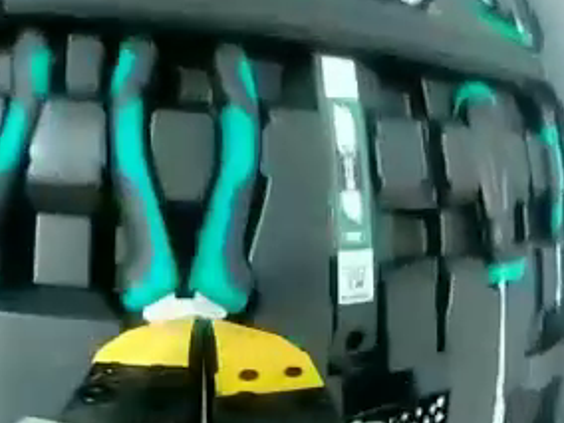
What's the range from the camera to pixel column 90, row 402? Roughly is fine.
3 in
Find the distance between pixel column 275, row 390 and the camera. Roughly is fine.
3 in
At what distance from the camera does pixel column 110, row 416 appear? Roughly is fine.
3 in
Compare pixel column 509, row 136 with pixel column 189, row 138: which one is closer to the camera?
Pixel column 189, row 138
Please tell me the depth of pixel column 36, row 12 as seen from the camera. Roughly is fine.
5 in
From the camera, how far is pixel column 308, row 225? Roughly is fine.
6 in
